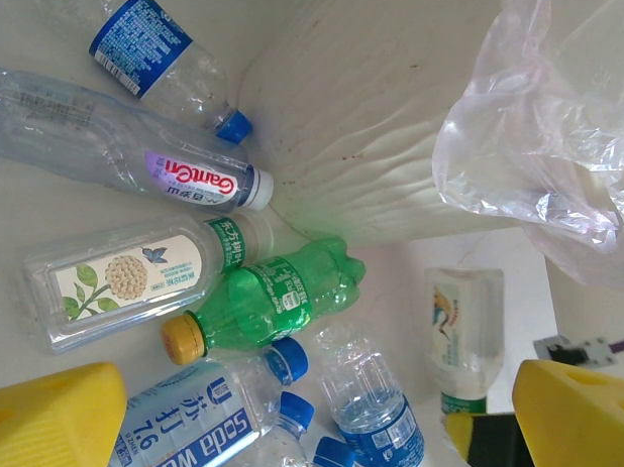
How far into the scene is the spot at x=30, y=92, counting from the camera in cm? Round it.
21
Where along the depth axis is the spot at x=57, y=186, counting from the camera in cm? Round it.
25
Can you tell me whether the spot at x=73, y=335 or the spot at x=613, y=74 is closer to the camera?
spot at x=613, y=74
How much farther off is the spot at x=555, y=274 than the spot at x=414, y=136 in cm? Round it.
47
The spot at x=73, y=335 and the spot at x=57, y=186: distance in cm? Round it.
11
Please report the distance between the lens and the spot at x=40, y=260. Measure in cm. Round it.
19
